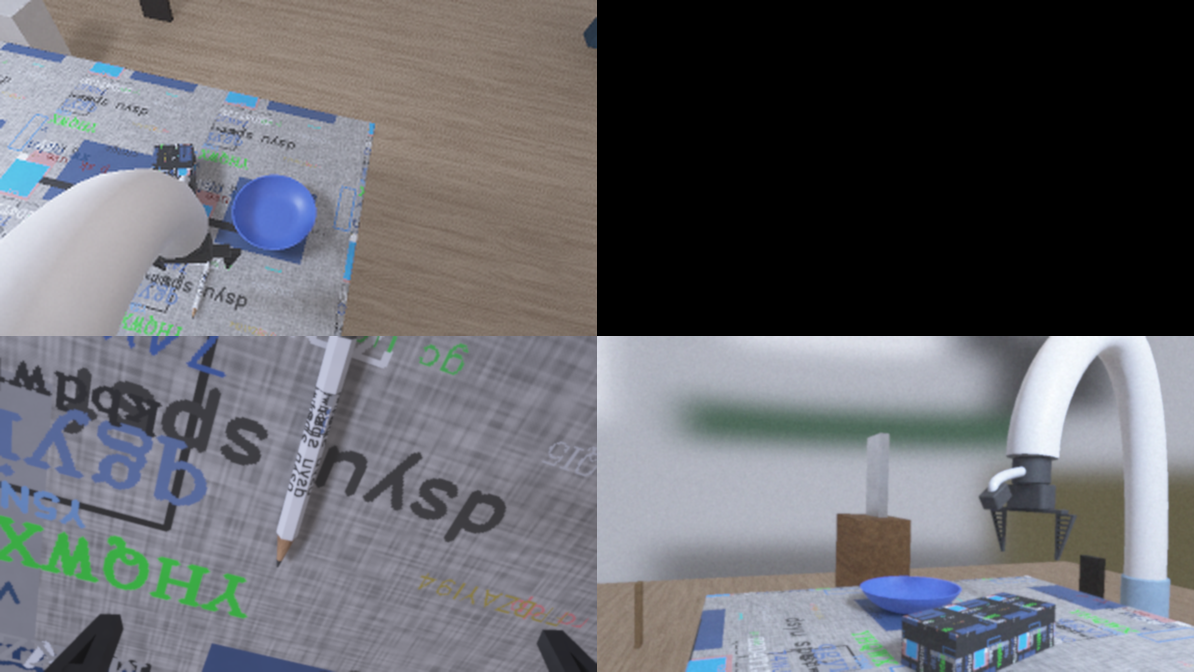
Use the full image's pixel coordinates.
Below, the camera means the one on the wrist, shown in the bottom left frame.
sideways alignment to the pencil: 0.003 m left
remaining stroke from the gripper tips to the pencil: 0.084 m
